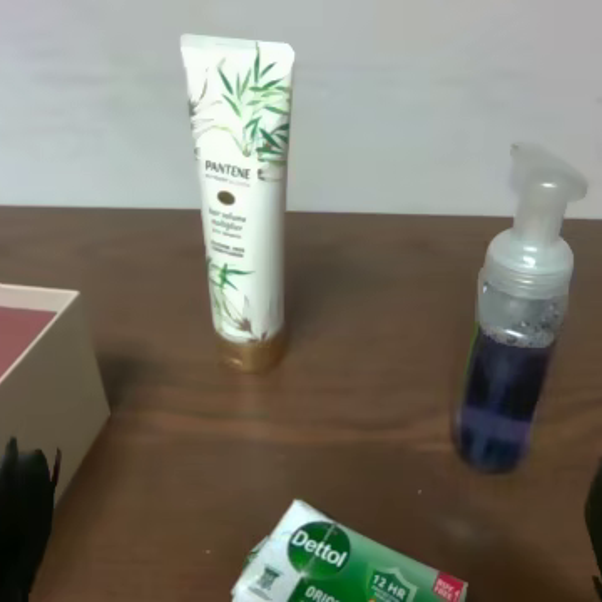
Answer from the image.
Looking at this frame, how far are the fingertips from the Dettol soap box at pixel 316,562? 6.0 in.
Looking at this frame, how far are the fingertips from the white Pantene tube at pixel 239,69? 9.9 in.
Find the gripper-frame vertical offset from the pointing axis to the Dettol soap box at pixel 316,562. 4.9 in down.
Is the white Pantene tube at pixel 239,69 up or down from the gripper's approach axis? Up.
